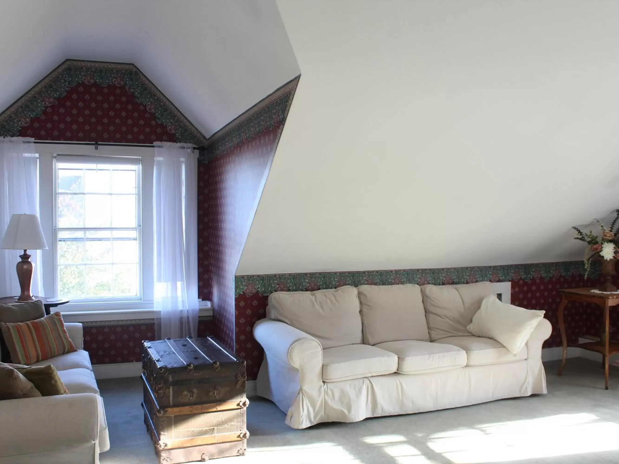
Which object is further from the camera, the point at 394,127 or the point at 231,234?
the point at 231,234

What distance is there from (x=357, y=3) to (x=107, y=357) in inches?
162

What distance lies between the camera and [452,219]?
5.14m

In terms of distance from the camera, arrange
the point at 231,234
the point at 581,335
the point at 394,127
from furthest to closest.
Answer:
the point at 581,335
the point at 231,234
the point at 394,127

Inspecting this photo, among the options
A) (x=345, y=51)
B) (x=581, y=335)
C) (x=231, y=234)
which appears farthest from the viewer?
(x=581, y=335)

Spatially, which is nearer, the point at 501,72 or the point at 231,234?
the point at 501,72

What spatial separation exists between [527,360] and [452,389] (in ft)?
2.62

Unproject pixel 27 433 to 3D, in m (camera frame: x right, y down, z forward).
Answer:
(-1.28, 0.92, 2.60)

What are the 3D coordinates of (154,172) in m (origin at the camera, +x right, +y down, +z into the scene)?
(-1.53, -0.59, 5.67)

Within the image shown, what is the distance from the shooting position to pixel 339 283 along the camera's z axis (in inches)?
210

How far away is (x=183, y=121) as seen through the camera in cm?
585

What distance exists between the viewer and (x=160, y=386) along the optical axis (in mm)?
3561

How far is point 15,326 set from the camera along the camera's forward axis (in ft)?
13.8

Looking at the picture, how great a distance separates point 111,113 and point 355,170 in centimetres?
279

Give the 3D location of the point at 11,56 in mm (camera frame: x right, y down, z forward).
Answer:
(-2166, -1275, 4166)

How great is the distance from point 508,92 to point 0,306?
4.04 meters

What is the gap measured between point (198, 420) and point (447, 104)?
8.76ft

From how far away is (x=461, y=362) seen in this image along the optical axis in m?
4.65

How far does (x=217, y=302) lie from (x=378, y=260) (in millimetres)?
1651

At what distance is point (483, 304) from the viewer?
206 inches

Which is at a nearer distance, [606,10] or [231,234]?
[606,10]

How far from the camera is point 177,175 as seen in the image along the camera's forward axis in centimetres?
570

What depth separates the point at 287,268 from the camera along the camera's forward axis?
5.08 meters
